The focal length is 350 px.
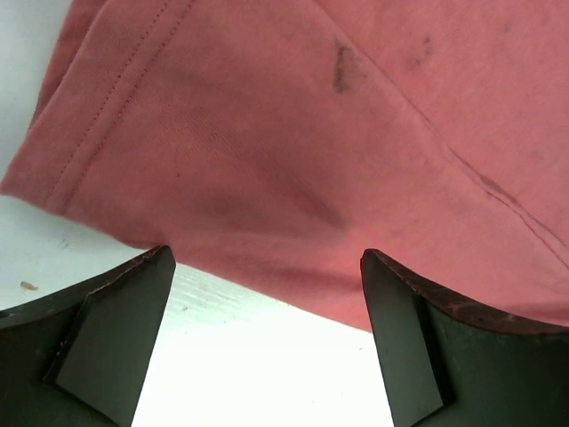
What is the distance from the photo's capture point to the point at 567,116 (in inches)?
6.45

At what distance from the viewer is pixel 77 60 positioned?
0.381 ft

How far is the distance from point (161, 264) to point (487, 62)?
0.521 feet

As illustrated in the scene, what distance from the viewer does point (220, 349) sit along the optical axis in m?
0.199

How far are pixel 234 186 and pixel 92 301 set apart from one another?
74 mm

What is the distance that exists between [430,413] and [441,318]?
0.025 metres

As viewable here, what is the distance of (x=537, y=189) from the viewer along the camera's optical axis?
0.597 ft

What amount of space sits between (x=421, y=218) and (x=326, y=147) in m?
0.066

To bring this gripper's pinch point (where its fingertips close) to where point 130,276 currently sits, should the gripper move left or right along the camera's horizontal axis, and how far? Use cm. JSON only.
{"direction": "left", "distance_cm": 4.2}

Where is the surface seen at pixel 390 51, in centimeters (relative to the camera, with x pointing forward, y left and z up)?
(13.6, -4.4, 6.5)

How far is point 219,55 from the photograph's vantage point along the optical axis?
12.4 centimetres

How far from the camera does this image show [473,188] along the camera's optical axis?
0.172 metres

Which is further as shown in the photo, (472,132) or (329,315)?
(329,315)

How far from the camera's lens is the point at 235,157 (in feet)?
0.468

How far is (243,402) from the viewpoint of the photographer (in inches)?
8.90

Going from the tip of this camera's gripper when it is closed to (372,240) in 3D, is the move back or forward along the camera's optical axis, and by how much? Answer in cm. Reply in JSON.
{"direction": "forward", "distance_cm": 2.7}

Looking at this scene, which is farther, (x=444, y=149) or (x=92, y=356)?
(x=444, y=149)

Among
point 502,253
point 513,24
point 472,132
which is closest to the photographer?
point 513,24

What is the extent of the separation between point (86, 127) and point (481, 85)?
161 mm

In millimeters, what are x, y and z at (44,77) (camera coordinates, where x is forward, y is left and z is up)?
(120, 81, 48)

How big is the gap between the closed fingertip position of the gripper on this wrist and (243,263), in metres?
0.024

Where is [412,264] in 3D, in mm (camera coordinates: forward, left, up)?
(188, -73, -26)

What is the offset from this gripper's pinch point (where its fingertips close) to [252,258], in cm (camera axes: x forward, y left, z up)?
(2.0, 0.7, -0.3)

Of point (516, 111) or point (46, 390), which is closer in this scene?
point (46, 390)

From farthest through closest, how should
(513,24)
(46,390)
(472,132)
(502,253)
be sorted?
1. (502,253)
2. (472,132)
3. (513,24)
4. (46,390)

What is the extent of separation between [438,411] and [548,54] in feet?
0.506

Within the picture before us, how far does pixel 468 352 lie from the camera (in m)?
0.065
